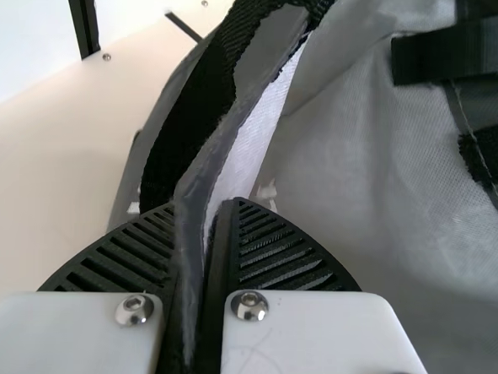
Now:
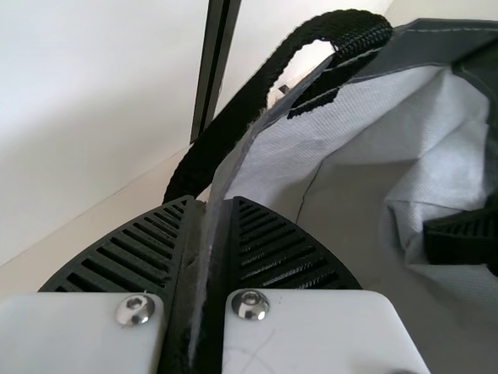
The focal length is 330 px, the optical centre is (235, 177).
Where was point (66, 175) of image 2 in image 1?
out of view
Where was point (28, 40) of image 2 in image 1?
out of view
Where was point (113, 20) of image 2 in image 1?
out of view
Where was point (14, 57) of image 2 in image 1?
out of view
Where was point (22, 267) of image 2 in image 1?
out of view
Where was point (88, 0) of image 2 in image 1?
out of view
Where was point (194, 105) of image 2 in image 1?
[71, 17]
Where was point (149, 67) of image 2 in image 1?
out of view
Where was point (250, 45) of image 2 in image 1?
out of view
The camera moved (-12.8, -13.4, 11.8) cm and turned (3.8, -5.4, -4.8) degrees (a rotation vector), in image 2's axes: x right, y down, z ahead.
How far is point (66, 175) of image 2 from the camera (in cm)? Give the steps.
Same point in image 1: out of view, so can't triangulate
Depth by eye ≈ 32.5 cm
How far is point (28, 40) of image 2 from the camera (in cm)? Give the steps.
Same point in image 1: out of view, so can't triangulate
Depth by eye ≈ 19.6 cm
